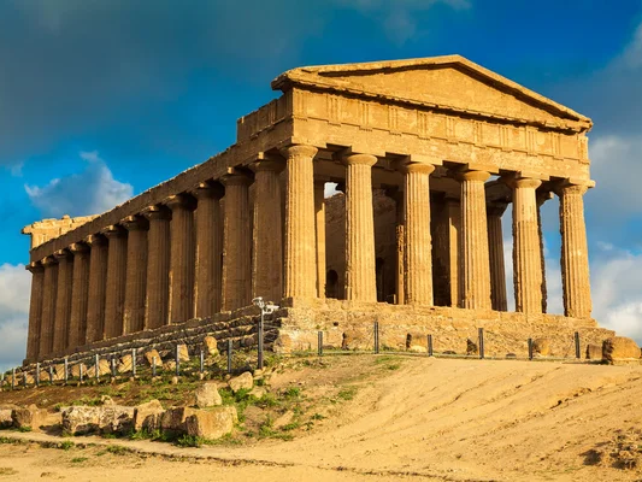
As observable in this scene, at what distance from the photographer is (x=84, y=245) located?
60930mm

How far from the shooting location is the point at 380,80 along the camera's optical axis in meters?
42.2

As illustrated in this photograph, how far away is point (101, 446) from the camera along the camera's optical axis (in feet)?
77.5

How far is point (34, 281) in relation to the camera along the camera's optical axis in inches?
2737

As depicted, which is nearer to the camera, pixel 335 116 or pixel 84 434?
pixel 84 434

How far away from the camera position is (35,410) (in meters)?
28.8

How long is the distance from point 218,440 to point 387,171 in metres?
27.4

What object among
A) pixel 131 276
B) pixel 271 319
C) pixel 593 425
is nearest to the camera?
pixel 593 425

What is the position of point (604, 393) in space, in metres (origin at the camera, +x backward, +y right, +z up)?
(-21.78, 5.90, -3.18)

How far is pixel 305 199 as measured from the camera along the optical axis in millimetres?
39902

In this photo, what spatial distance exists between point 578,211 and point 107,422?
27094 millimetres

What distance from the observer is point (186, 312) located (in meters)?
48.0

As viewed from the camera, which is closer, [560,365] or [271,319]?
[560,365]

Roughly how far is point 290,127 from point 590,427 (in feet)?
75.5

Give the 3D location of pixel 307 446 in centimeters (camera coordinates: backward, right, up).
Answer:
(-2203, -28, -435)

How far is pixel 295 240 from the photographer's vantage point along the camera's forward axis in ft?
129

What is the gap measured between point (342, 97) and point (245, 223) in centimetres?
720

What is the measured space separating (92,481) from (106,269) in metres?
39.7

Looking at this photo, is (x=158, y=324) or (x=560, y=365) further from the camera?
(x=158, y=324)

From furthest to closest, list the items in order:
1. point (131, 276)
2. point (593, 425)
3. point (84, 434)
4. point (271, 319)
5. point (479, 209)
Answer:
1. point (131, 276)
2. point (479, 209)
3. point (271, 319)
4. point (84, 434)
5. point (593, 425)

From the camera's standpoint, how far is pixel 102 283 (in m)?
58.3

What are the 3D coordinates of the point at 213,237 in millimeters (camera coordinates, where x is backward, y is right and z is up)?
(-46820, -4826, 136)

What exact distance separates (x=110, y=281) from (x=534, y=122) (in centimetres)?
2425
